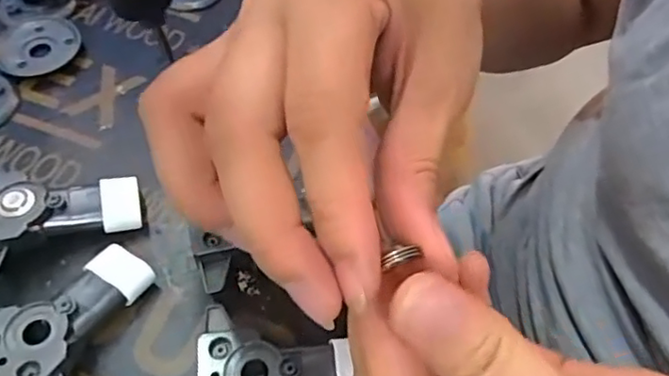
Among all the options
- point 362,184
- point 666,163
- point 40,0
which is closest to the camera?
point 362,184

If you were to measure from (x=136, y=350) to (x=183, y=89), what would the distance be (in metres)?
0.13

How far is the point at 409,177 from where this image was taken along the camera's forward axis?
15.9 centimetres

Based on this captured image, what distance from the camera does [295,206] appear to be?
0.15 metres

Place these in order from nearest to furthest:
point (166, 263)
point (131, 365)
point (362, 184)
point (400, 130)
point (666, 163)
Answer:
1. point (362, 184)
2. point (400, 130)
3. point (666, 163)
4. point (131, 365)
5. point (166, 263)

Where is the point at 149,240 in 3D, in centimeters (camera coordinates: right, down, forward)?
(-8.3, 2.4, 27.8)

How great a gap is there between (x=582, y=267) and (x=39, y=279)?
252 millimetres

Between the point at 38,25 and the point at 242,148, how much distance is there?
0.831 ft

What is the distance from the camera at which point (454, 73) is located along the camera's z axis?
0.559ft

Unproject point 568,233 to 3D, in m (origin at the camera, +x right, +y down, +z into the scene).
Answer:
(0.125, 0.024, 0.310)

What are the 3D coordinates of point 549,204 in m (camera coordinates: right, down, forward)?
(0.125, 0.010, 0.339)

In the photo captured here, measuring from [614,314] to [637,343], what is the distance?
0.055ft

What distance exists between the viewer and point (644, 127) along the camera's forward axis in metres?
0.22

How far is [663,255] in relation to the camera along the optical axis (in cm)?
22.9

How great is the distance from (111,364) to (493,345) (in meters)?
0.17

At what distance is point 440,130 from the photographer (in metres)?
0.17

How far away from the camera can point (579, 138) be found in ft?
1.17

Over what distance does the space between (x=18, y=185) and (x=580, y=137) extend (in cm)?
29.9

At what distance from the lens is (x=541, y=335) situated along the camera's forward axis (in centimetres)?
32.5

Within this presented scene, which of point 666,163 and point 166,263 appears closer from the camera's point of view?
point 666,163

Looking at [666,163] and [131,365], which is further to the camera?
[131,365]

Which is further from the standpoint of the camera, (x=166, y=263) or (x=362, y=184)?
(x=166, y=263)

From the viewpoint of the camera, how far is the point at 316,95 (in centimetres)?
14.3
